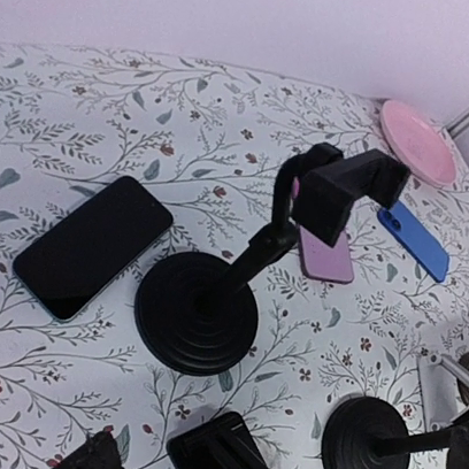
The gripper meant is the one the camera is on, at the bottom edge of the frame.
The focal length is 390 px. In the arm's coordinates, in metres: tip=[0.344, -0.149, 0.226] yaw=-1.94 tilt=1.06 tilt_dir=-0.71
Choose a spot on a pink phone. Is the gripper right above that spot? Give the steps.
Pink phone: pixel (323, 262)
Spot straight below the gripper: (131, 453)
Offset right in the image ≈ 0.180 m
Offset up in the image ≈ 0.216 m
Image right, in the arm's axes = (cos(yaw), sin(yaw)) = (cos(-1.94), sin(-1.94)) = (-0.361, -0.933)
Image up, in the arm's axes = (-sin(yaw), cos(yaw)) = (0.933, -0.361)
Move = offset right × image right + offset up × image up = 0.180 × (-0.361, -0.933) + 0.216 × (0.933, -0.361) = (0.137, -0.246) m
Goal = tip + move = (0.344, -0.149) + (0.137, -0.246) = (0.481, -0.395) m
Length of the move = √(0.137² + (-0.246)²) = 0.282 m
Lined up (within 0.02 m)? 0.282 ≥ 0.02, so no
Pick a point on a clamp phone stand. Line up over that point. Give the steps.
Clamp phone stand: pixel (195, 300)
Spot straight below the gripper: (131, 453)
Offset right in the image ≈ 0.034 m
Offset up in the image ≈ 0.130 m
Image right, in the arm's axes = (cos(yaw), sin(yaw)) = (cos(-1.94), sin(-1.94)) = (-0.361, -0.933)
Image up, in the arm's axes = (-sin(yaw), cos(yaw)) = (0.933, -0.361)
Move = offset right × image right + offset up × image up = 0.034 × (-0.361, -0.933) + 0.130 × (0.933, -0.361) = (0.109, -0.079) m
Goal = tip + move = (0.344, -0.149) + (0.109, -0.079) = (0.453, -0.228) m
Length of the move = √(0.109² + (-0.079)²) = 0.135 m
Lined up already (within 0.02 m)? 0.135 ≥ 0.02, so no
